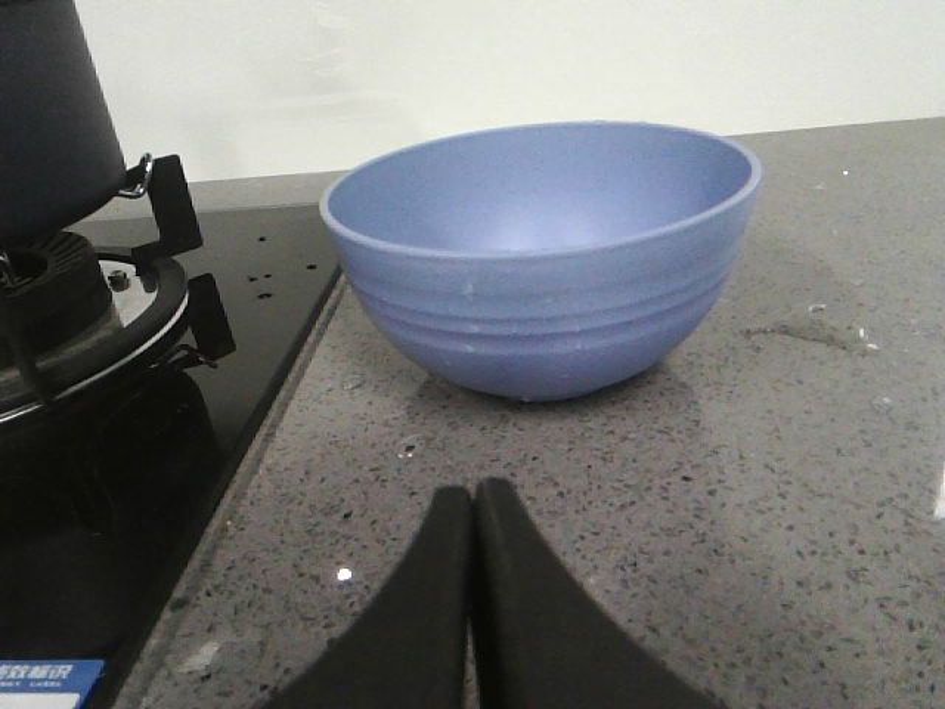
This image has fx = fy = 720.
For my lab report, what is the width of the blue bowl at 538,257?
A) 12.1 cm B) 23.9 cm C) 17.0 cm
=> A
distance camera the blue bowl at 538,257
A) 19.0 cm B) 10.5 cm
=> A
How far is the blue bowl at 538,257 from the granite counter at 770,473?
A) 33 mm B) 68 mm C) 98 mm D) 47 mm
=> C
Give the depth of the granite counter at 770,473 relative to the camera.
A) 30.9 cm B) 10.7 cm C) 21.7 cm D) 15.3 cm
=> C
